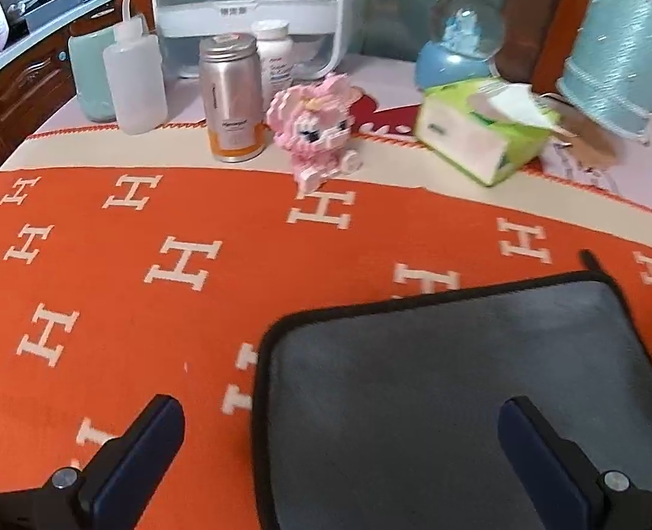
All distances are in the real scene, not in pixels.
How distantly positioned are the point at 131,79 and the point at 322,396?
1.171ft

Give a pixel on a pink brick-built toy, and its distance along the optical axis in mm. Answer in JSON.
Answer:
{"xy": [316, 130], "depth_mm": 275}

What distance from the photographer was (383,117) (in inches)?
15.58

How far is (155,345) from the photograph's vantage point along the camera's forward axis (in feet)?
0.71

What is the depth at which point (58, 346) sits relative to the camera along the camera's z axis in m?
0.21

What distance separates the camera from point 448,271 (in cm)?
26.4

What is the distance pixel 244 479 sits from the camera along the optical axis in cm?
17.2

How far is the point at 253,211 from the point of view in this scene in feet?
0.96

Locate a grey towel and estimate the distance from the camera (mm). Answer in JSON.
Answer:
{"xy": [448, 415], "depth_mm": 187}

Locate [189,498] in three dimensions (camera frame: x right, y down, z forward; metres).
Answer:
(-0.075, 0.123, 0.162)

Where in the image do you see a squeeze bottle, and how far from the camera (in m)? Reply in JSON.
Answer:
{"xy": [133, 82], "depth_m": 0.323}

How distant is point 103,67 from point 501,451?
493 mm

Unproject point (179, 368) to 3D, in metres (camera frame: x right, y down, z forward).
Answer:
(-0.089, 0.061, 0.209)

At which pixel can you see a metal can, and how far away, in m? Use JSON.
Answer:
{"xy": [232, 105], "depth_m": 0.287}

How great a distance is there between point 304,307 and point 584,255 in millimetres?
252

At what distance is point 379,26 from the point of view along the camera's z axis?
518 millimetres

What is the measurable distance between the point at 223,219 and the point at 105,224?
10.8 cm

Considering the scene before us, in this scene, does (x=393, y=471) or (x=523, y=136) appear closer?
(x=393, y=471)

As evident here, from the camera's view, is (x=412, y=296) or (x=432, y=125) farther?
(x=432, y=125)

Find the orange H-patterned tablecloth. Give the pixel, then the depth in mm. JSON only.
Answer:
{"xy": [94, 275], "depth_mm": 247}

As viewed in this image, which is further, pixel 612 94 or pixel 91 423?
pixel 612 94

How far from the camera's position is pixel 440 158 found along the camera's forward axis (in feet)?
1.15
